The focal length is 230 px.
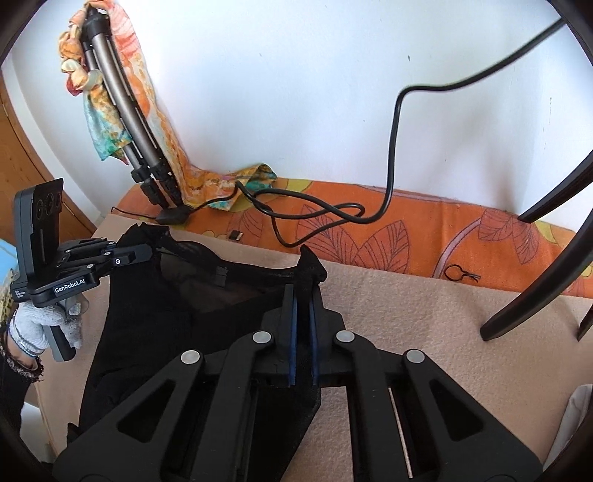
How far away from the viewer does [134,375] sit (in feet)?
0.411

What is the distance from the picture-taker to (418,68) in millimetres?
104

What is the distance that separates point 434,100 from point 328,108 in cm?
8.5

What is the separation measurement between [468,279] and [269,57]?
8.94 inches

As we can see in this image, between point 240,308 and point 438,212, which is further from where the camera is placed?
point 438,212

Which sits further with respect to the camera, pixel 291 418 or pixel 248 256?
pixel 248 256

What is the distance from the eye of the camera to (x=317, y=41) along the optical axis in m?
0.116

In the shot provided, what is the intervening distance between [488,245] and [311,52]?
20.5 centimetres

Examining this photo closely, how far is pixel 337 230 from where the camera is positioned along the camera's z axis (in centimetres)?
19.0

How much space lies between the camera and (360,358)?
0.060 m

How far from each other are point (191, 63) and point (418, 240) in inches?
10.34

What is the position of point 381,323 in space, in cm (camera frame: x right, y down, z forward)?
(5.5, 5.7, 13.3)

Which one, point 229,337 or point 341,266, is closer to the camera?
point 229,337

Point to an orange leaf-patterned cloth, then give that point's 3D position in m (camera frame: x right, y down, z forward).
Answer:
[426, 237], at (0.104, 0.002, 0.163)

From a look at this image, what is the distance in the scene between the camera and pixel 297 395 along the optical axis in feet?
0.345

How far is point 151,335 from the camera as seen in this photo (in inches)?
5.40

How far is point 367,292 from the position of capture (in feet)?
0.488

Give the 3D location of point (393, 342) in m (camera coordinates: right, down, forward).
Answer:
(0.060, 0.068, 0.123)

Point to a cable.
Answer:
(393, 148)
